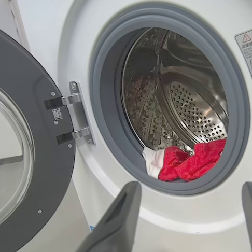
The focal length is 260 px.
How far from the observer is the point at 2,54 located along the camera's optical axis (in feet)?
1.655

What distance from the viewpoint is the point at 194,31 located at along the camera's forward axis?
14.64 inches

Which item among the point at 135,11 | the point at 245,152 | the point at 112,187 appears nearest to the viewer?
the point at 245,152

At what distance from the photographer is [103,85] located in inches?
21.67

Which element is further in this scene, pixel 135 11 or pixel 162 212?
pixel 162 212

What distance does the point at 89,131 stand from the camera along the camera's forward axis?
0.608 metres

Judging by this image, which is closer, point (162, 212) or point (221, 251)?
point (221, 251)

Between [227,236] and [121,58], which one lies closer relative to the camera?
[227,236]

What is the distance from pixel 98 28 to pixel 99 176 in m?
0.316

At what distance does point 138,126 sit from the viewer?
65.5 centimetres

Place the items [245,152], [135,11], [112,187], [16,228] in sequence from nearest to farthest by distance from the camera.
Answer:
[245,152], [135,11], [16,228], [112,187]

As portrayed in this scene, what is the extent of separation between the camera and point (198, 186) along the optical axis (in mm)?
449

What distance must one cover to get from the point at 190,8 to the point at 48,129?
348mm

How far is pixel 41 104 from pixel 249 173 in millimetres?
406

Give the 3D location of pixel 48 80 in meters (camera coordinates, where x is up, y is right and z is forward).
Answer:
(0.084, -0.146, 0.554)

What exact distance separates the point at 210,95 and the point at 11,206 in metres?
0.589

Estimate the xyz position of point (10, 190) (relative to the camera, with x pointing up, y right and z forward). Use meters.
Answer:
(-0.124, -0.217, 0.522)

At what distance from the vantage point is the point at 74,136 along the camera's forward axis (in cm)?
59.4

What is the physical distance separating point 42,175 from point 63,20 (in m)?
0.293

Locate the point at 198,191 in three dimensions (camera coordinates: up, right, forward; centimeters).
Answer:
(-12.0, 13.1, 45.1)

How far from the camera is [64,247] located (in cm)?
89.1

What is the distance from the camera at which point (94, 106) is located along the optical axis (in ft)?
1.878

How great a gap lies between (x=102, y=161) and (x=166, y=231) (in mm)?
218
